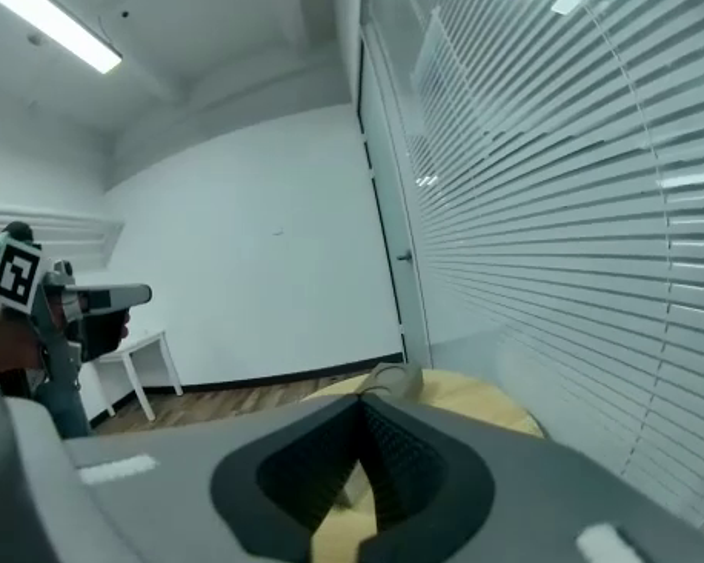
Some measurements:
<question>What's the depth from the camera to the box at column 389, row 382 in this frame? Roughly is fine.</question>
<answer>50 cm</answer>
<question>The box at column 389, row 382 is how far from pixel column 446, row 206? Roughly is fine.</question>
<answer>52 cm</answer>
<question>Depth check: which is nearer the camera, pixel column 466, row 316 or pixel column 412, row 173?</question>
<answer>Pixel column 466, row 316</answer>
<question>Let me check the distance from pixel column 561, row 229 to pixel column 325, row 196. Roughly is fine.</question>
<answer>185 cm</answer>
